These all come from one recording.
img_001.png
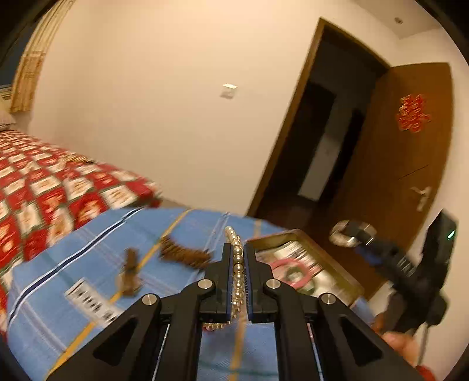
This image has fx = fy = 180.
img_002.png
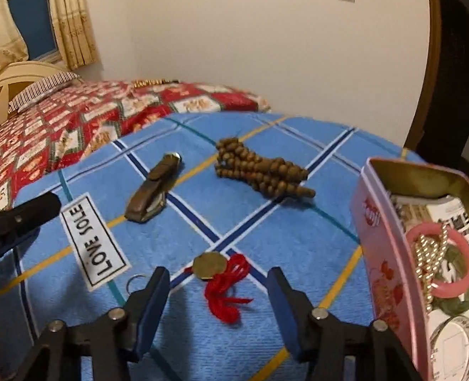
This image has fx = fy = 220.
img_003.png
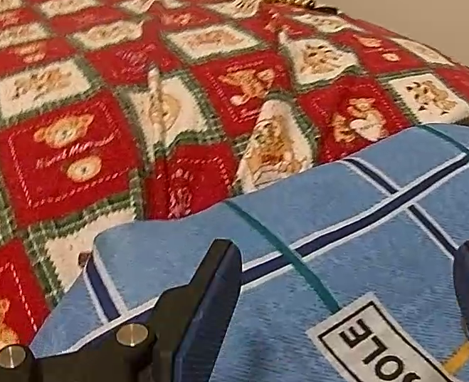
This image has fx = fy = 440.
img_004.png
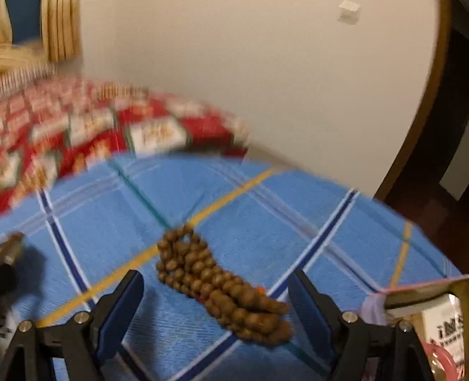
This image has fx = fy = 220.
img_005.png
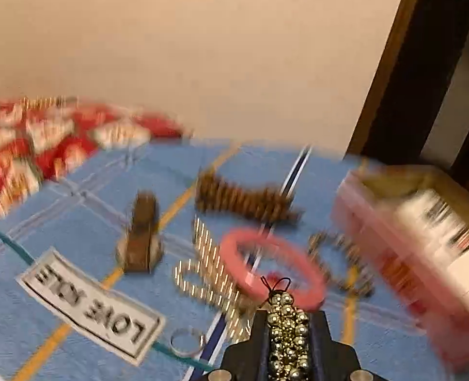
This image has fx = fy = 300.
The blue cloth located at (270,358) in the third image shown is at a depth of 15.3 centimetres.
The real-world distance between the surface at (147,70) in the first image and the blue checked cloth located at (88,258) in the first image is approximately 146.9 centimetres.
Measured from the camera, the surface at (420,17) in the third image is 126.6 centimetres away.
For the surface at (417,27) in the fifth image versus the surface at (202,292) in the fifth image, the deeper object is the surface at (417,27) in the fifth image.
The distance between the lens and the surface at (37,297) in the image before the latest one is 8.7 centimetres.
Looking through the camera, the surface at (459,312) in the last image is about 14.0 centimetres away.
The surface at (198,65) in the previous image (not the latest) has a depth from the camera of 127.0 centimetres.
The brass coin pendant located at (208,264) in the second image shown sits 13.4 centimetres from the camera.
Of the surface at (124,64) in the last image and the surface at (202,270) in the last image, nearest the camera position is the surface at (202,270) in the last image.
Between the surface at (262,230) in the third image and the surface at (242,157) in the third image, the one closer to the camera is the surface at (262,230) in the third image.
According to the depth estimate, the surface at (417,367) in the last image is 14.1 centimetres from the camera.
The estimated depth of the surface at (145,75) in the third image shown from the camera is 33.7 centimetres.
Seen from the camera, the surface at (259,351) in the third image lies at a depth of 15.5 centimetres.
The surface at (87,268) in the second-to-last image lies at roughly 11.5 centimetres from the camera.
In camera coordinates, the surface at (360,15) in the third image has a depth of 144.1 centimetres.
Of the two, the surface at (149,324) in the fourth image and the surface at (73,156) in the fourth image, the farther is the surface at (73,156) in the fourth image.
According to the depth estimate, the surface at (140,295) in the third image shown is 16.1 centimetres from the camera.
